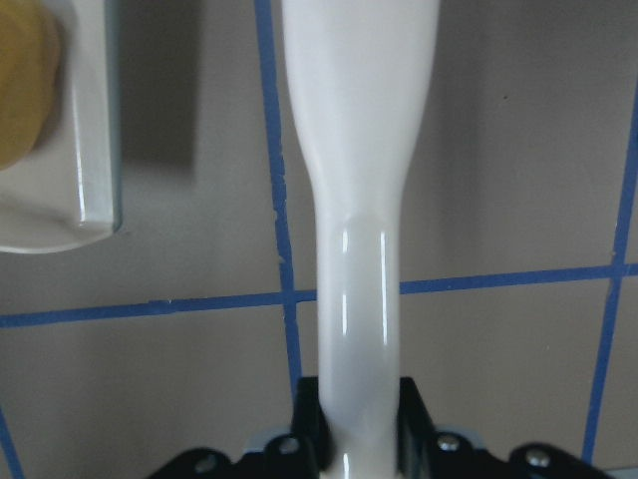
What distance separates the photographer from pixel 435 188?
32.2cm

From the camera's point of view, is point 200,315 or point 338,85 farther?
point 200,315

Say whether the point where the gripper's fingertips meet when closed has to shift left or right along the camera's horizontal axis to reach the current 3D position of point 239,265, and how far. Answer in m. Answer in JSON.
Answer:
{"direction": "left", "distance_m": 0.072}

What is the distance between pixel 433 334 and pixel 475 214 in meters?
0.099

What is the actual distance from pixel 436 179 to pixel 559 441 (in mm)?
260

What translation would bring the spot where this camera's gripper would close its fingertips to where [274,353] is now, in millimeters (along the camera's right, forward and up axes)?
(-50, 198, -31)

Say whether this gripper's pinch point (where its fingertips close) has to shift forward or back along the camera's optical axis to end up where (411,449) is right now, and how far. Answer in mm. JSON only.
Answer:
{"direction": "back", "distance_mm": 33}

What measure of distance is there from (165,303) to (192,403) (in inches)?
3.52

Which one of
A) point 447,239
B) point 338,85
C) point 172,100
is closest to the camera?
point 338,85

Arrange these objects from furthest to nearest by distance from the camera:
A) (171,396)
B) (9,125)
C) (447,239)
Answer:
(171,396) → (447,239) → (9,125)

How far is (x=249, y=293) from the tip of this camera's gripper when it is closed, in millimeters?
195

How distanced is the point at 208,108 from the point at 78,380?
0.236 metres

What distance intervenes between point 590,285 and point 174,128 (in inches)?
12.72

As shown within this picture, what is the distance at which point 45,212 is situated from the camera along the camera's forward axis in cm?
29.1

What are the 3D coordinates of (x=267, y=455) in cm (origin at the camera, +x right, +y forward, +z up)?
(-1.4, 11.0, -5.2)

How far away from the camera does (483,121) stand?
1.013 ft

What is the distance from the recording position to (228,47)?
28.8 cm

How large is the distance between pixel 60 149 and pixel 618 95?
1.187 feet

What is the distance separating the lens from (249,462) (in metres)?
0.111

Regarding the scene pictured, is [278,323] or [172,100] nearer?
[172,100]

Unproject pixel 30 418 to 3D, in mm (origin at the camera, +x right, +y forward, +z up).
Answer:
(-237, 369, -147)

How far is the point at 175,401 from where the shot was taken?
0.368 m

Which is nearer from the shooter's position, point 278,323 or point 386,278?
point 386,278

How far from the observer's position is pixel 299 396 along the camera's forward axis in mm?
143

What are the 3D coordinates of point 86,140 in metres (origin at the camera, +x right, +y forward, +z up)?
(-0.146, 0.281, 0.059)

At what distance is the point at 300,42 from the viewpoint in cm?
11.9

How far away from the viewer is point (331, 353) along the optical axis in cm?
13.0
